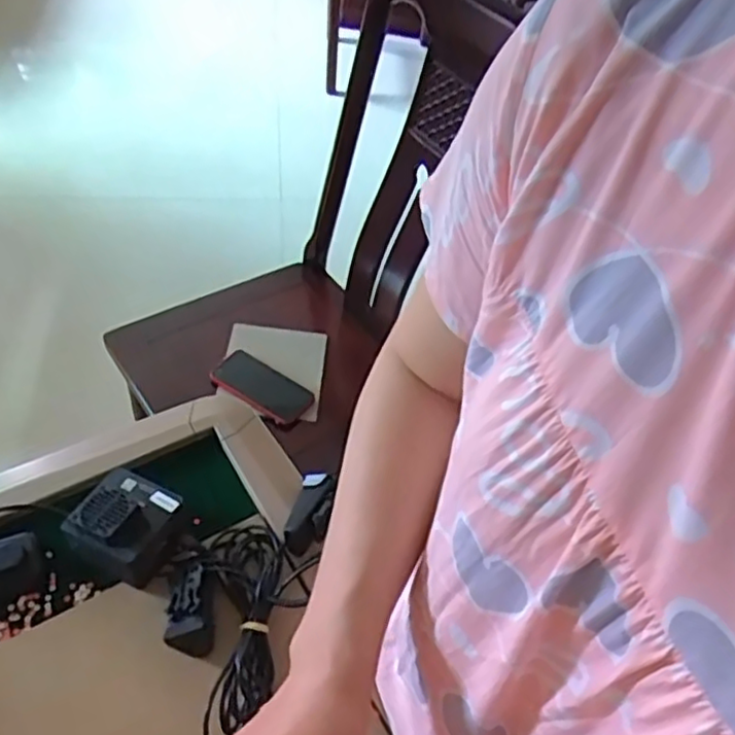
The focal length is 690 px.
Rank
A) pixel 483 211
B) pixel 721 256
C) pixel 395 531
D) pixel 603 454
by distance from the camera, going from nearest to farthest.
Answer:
pixel 721 256, pixel 603 454, pixel 483 211, pixel 395 531

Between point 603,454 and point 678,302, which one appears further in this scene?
point 603,454

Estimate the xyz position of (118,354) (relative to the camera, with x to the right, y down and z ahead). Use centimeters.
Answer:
(-41.1, -2.1, 114.3)

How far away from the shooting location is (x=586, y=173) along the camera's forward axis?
26.4 cm

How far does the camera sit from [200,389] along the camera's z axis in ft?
4.119

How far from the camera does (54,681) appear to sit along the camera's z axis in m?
0.533

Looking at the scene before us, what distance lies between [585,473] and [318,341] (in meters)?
0.954

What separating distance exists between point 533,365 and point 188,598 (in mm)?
376

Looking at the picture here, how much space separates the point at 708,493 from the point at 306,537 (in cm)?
40.9

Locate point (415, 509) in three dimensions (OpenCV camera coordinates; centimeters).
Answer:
(2.8, 8.4, 41.0)

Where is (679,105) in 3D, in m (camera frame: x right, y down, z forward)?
(0.106, -0.089, 0.234)

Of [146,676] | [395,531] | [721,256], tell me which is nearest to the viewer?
[721,256]

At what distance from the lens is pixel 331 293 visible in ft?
4.290

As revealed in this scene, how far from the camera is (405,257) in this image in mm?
1121

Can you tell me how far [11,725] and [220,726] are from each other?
159 mm

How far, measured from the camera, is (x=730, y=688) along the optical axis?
0.784 ft

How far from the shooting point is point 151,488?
1.968 ft

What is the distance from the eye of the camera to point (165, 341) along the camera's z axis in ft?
3.830

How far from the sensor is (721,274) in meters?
0.226

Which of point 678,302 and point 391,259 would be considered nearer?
point 678,302

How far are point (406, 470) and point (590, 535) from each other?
0.156 metres

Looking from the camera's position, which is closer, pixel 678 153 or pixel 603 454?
pixel 678 153

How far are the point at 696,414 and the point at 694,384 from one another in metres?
0.010
